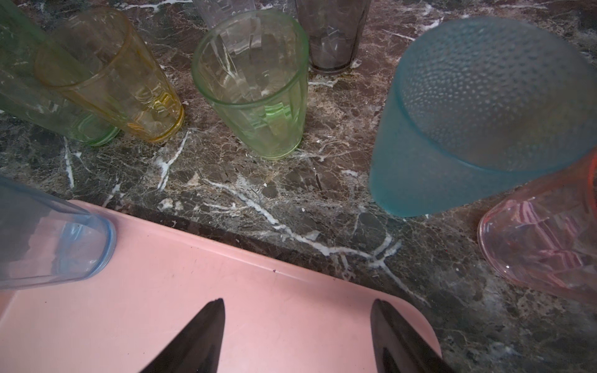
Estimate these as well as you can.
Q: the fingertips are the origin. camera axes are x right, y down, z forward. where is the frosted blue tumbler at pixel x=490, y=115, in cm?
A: (12.1, -9.5, 3.5)
